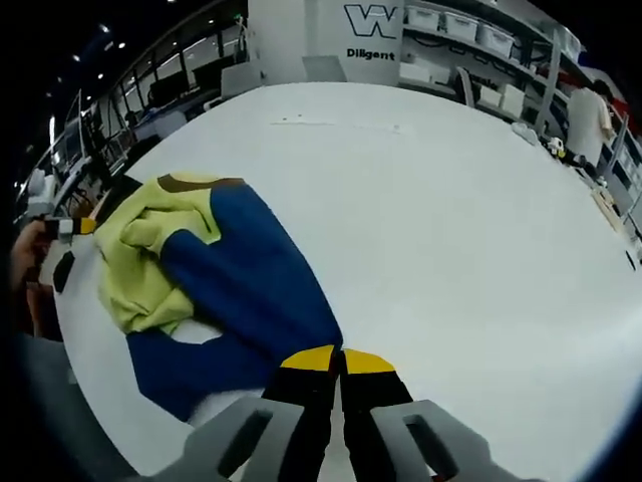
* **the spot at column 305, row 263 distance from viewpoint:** 15.2 cm
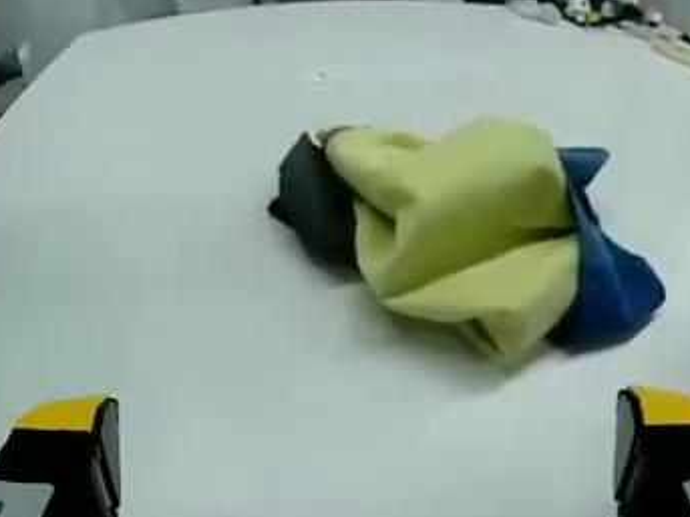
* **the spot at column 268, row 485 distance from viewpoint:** 16.5 cm
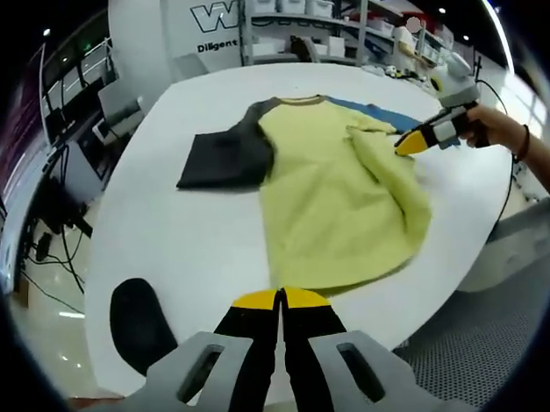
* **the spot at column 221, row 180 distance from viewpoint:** 21.6 cm
